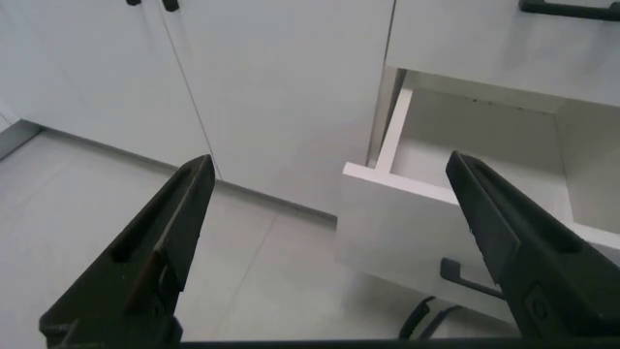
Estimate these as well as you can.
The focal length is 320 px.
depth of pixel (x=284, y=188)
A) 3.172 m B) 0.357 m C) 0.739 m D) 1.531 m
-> C)
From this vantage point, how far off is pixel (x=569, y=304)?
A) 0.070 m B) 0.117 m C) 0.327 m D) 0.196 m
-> A)
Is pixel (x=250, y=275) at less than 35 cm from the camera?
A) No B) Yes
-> A)
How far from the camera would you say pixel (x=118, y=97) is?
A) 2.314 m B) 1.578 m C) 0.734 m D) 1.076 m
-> C)
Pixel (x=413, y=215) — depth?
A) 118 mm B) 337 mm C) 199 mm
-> B)
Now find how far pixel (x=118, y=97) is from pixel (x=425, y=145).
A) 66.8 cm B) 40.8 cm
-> A)
